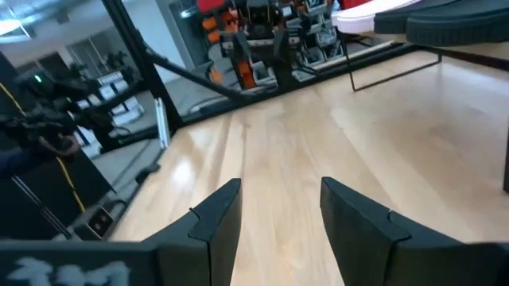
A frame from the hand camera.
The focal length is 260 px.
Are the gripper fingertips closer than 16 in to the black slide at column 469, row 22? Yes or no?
yes
